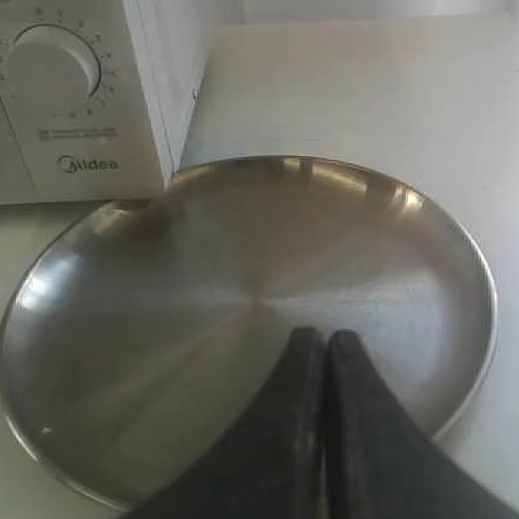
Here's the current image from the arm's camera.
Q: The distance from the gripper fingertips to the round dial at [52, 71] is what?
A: 28.2 cm in a straight line.
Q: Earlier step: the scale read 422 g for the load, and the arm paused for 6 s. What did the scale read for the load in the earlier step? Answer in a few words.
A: 422 g
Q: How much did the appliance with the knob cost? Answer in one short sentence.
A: The photo can't show what it cost.
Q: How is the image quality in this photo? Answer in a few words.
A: Slightly soft and grainy
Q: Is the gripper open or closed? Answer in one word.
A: Closed
